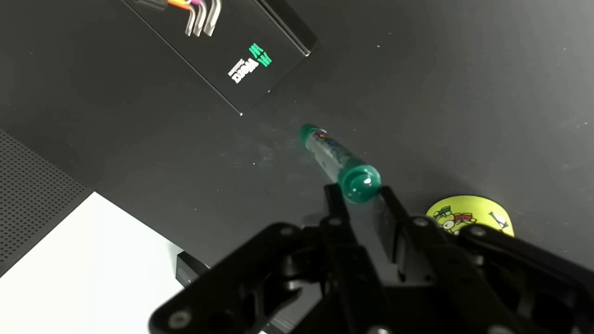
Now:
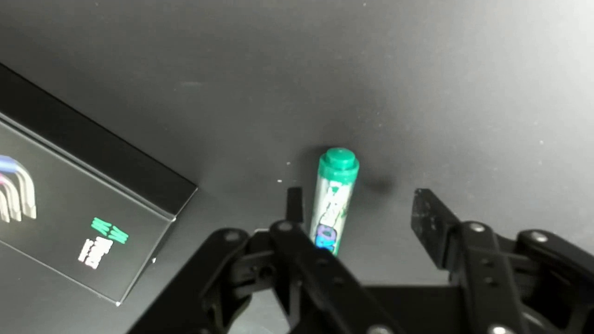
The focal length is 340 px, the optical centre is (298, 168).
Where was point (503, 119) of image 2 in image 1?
[549, 27]
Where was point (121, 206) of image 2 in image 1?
[276, 37]
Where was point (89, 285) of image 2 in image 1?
[226, 96]
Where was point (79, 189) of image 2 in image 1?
[252, 19]
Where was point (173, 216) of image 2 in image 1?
[308, 52]
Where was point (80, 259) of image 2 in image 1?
[229, 73]
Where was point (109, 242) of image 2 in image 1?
[256, 64]
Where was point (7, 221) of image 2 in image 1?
[188, 34]
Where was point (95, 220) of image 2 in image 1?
[253, 45]
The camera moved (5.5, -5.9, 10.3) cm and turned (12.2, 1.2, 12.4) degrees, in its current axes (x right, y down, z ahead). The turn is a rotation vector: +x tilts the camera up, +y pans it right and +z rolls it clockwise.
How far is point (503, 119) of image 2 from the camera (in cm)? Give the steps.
Match in image 1: (549, 27)
Lens distortion: small
With the camera's turn undone = (549, 27) rotated by (-12.2, -1.2, -12.4) degrees = (495, 63)
Shift in y = 63 − 119 = -56 px
Pixels from centre = 63 − 168 = -105 px
Depth = (focal length × move down − pixels from centre × move ahead) / shift = (340 × (-5.9) − (-105) × 10.3) / (-56) = (-2006 − (-1081.5)) / (-56) = -924.5 / (-56) = 16.5 cm
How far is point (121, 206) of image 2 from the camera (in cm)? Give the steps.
Match in image 1: (276, 37)
Lens distortion: small
With the camera's turn undone = (276, 37) rotated by (-12.2, -1.2, -12.4) degrees = (252, 122)
Shift in x = 252 − 121 = 131 px
Pixels from centre = 252 − 298 = -46 px
Depth = (focal length × move right − pixels from centre × move ahead) / shift = (340 × 5.5 − (-46) × 10.3) / 131 = (1870 − (-473.8)) / 131 = 2343.8 / 131 = 17.9 cm
